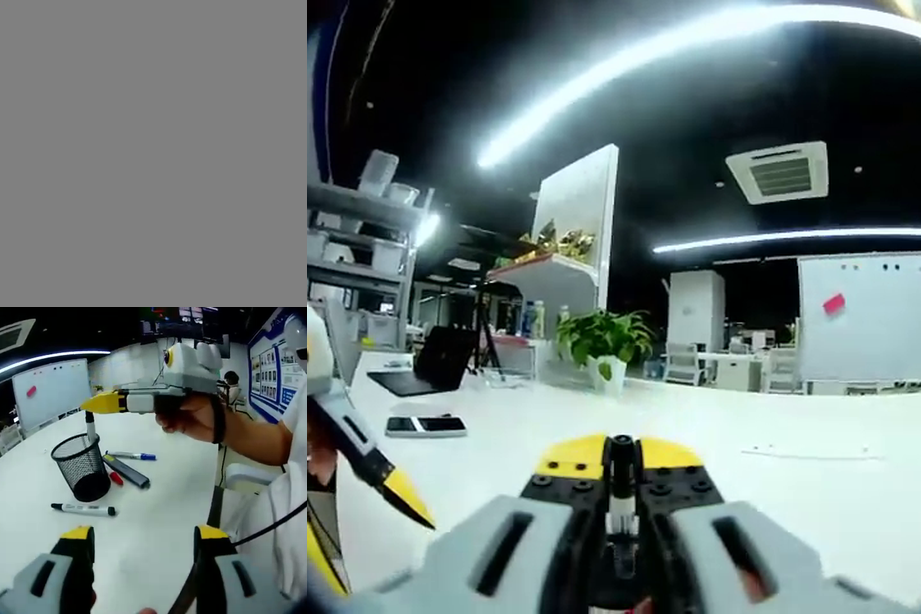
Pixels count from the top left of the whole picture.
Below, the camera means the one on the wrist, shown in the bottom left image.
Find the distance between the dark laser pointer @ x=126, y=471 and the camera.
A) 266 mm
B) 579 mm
A) 266 mm
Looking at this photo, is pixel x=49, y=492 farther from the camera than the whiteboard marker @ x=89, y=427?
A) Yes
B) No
A) Yes
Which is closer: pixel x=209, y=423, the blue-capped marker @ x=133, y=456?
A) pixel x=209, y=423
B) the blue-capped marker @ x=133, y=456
A) pixel x=209, y=423
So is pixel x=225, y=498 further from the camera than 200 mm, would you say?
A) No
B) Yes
B) Yes
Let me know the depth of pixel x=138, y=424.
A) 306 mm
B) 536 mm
B) 536 mm
